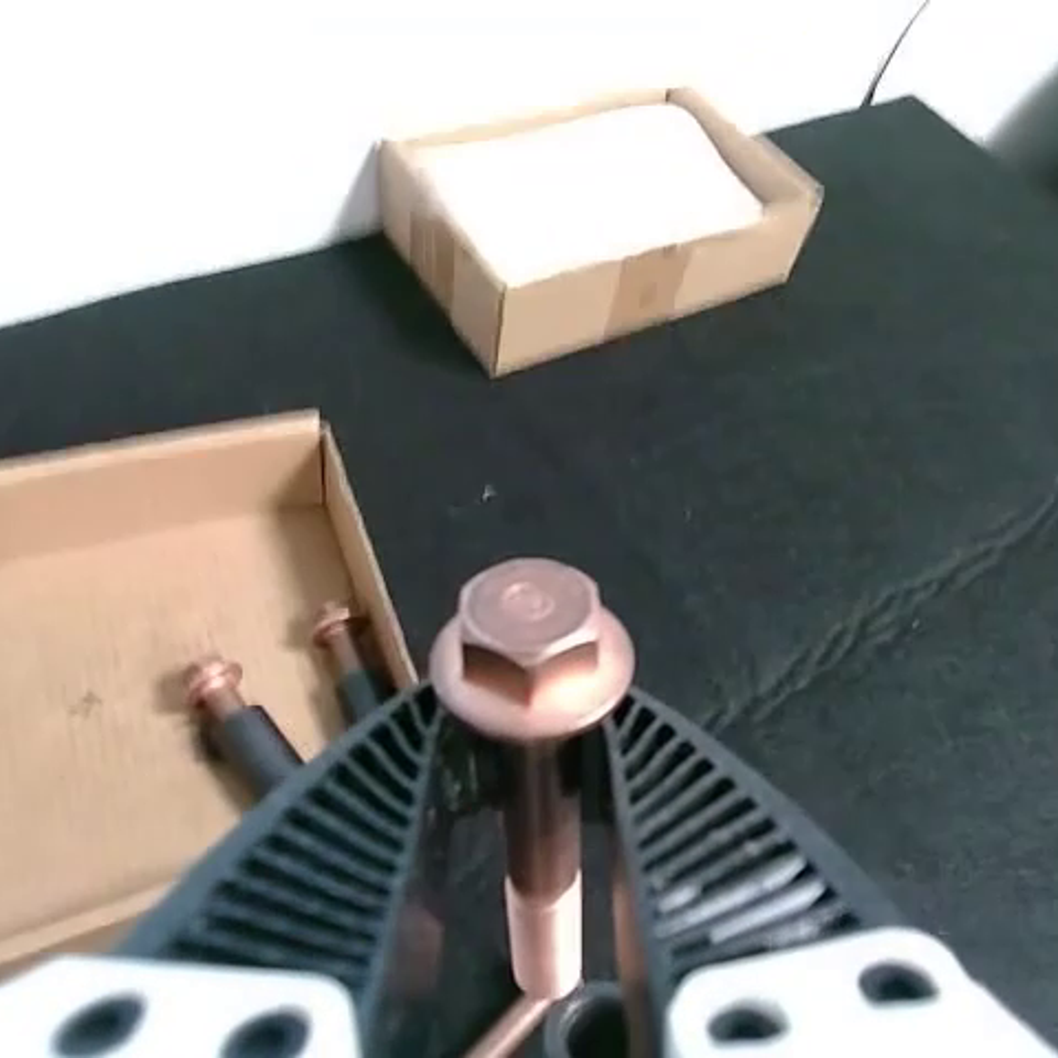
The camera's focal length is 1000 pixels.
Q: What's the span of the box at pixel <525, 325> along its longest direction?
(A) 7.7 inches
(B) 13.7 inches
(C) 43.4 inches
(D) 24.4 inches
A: A
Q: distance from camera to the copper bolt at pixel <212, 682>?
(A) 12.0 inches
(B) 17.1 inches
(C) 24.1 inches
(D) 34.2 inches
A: A
